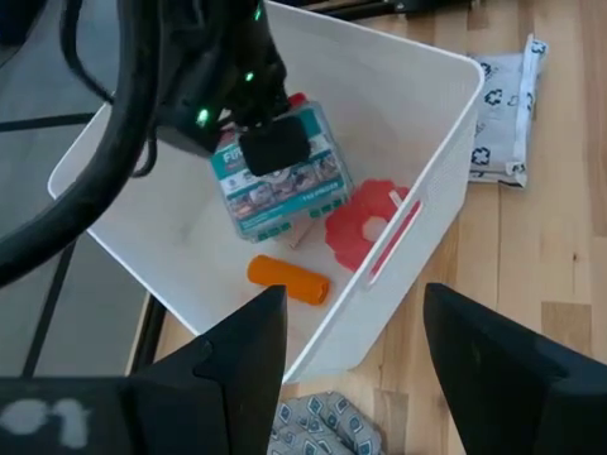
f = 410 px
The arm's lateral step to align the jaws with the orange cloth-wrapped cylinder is 7.5 centimetres to the left.
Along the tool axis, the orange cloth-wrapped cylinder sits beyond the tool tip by 37.8 centimetres.
